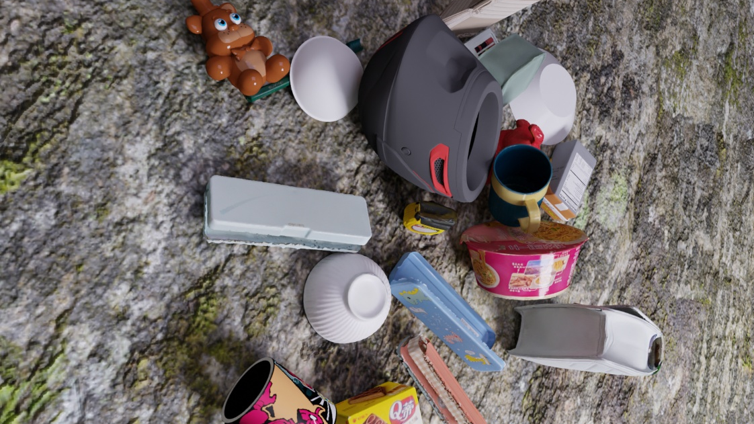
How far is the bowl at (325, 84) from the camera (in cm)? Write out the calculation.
Opposite edges: (325, 36), (325, 122)
Real span ~ 11.1 cm
Apparent span = 122 - 36 = 86 px
Focal length ~ 620 px
Depth = focal length * real span / apparent span = 620 * 11.1 / 86 = 80.0 cm
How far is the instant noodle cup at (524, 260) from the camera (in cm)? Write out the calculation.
Opposite edges: (460, 240), (587, 237)
Real span ~ 18.7 cm
Apparent span = sqrt((587 - 460)**2 + (240 - 237)**2) = 127 px
Depth = focal length * real span / apparent span = 620 * 18.7 / 127 = 91.3 cm
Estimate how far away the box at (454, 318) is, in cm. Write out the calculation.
Opposite edges: (396, 264), (502, 369)
Real span ~ 21.2 cm
Apparent span = sqrt((502 - 396)**2 + (369 - 264)**2) = 149 px
Depth = focal length * real span / apparent span = 620 * 21.2 / 149 = 88.2 cm
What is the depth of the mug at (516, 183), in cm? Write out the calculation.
Opposite edges: (525, 144), (525, 230)
Real span ~ 12.6 cm
Apparent span = 230 - 144 = 86 px
Depth = focal length * real span / apparent span = 620 * 12.6 / 86 = 90.8 cm
